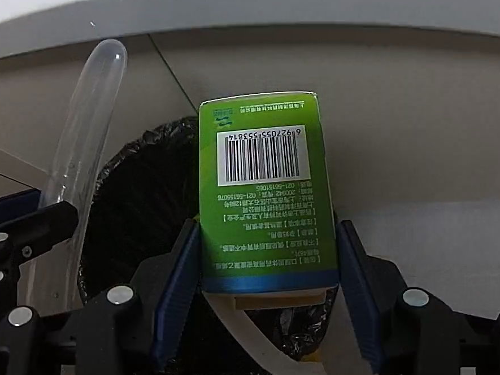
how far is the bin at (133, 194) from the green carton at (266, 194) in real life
31 cm
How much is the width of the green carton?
5 cm
